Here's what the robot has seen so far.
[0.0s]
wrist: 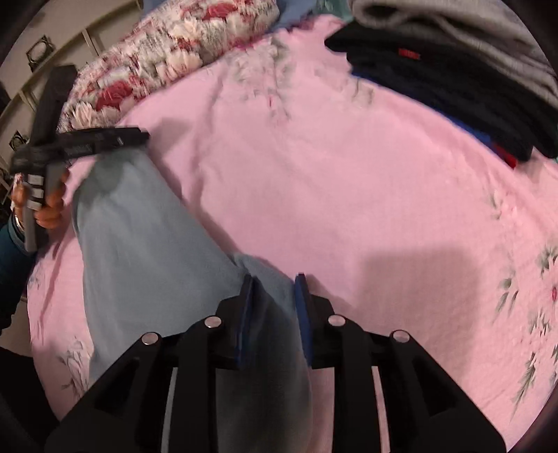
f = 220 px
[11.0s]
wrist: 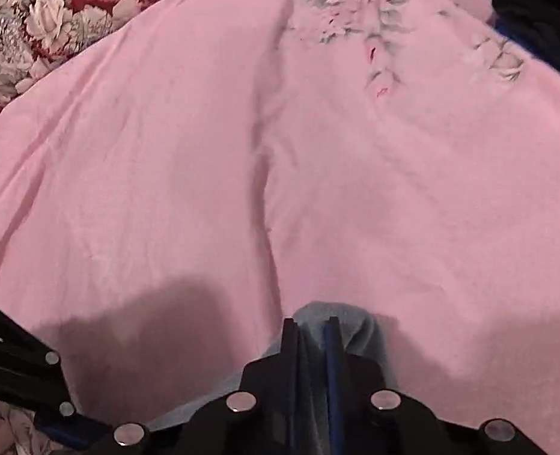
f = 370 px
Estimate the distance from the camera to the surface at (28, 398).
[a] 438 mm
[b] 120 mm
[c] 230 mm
[b]
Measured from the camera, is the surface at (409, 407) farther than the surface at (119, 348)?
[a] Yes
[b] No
[b]
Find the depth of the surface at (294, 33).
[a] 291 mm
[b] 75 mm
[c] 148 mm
[a]
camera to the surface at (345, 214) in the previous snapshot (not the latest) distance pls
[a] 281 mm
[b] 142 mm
[b]
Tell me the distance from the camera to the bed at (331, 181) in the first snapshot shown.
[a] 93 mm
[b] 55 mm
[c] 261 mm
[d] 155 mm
[d]
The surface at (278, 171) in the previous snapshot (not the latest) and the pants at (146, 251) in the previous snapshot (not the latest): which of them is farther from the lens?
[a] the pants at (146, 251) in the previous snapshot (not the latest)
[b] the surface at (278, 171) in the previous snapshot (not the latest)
[b]
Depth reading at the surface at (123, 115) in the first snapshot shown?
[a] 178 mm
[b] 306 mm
[b]
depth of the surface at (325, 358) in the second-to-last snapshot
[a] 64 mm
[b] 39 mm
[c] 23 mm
[a]
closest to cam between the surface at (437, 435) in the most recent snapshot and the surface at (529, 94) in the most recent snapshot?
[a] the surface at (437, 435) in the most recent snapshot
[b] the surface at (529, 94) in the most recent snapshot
[a]
